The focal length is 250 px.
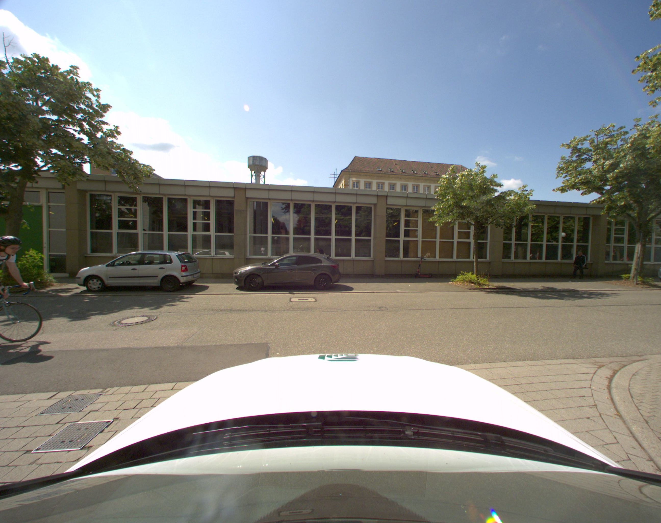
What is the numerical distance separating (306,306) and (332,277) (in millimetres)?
3205

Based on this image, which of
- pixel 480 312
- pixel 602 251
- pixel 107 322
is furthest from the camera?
pixel 602 251

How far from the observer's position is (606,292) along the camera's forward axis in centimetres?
1092

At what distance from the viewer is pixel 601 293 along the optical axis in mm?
10362

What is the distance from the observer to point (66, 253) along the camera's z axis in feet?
45.1

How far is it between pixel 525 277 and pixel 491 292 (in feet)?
25.7

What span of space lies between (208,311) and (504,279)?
15.4 meters

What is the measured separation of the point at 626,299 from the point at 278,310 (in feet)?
40.1

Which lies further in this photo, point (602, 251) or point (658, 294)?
point (602, 251)

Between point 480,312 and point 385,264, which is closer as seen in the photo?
point 480,312

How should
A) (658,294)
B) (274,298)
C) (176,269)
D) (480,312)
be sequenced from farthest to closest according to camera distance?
(658,294), (176,269), (274,298), (480,312)

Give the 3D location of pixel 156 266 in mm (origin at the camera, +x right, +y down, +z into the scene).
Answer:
(-6502, 237, 8980)

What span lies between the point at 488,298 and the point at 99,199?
1921 cm

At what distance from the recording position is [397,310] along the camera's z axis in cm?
665

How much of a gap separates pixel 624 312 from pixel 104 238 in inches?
933

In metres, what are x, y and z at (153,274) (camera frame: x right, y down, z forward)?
(-6.57, 0.52, 8.96)

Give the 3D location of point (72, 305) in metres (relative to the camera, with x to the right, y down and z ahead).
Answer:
(-7.43, 1.25, 7.00)

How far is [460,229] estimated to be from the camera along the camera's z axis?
1534 cm

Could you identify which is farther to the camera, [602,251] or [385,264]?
[602,251]

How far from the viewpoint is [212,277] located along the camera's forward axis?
13.1 metres

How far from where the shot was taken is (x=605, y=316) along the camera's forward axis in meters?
6.48

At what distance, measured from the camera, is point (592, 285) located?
41.8 feet

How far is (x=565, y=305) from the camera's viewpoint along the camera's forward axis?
25.1ft
